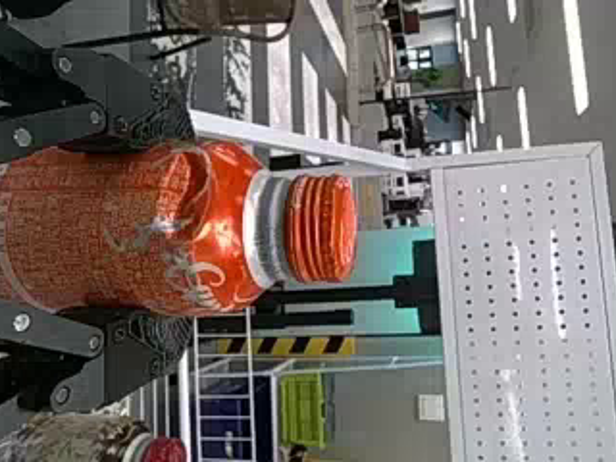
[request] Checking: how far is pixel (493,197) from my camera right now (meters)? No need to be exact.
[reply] About 0.47 meters.
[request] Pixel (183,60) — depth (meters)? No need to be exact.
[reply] About 2.29 meters.
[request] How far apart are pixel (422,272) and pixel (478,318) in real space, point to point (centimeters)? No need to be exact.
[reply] About 100 centimeters.
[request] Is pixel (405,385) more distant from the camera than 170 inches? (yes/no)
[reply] No.
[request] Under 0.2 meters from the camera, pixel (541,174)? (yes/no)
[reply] No.
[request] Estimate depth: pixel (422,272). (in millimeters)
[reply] About 1439 millimeters.
